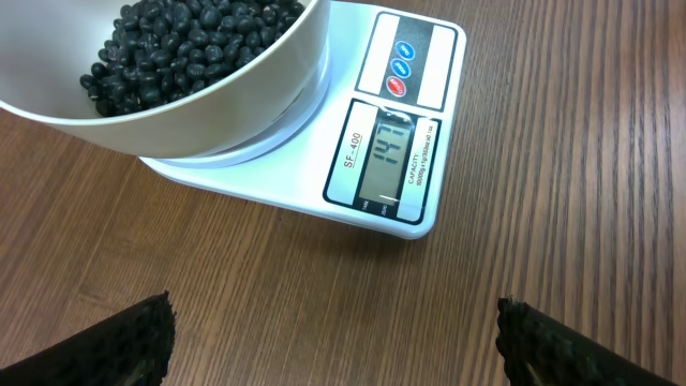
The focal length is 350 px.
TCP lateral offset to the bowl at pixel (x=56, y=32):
Left: 0.160 m
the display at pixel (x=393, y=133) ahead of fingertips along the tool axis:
0.129 m
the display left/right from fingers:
Right: 0.029 m
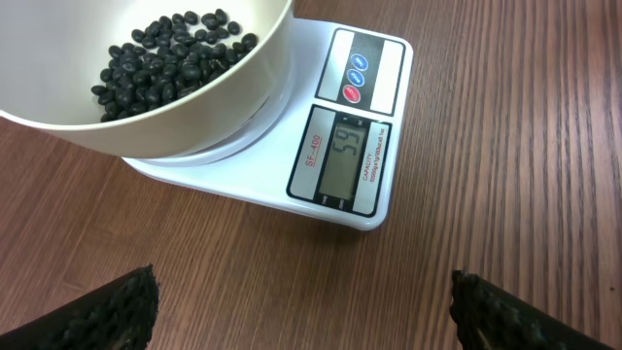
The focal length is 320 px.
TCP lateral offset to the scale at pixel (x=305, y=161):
Left: 0.004 m
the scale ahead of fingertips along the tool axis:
0.113 m
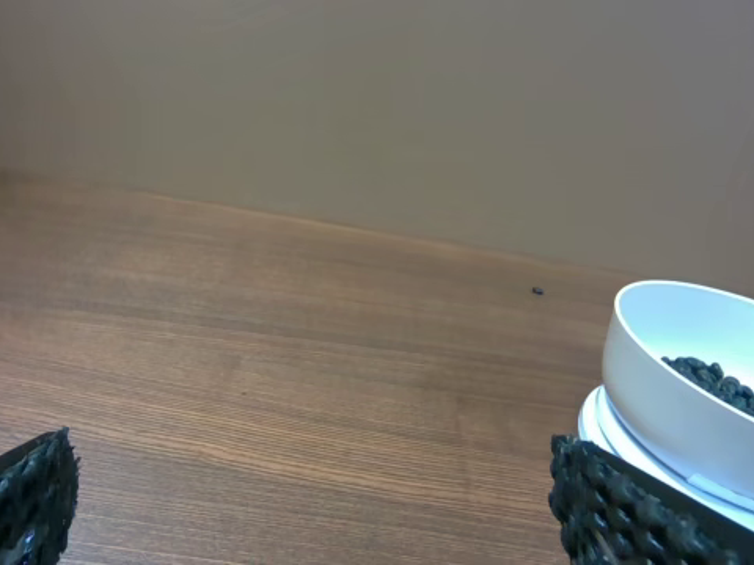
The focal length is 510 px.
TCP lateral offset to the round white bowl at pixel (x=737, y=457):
Right: 0.198 m
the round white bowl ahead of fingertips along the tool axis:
0.111 m
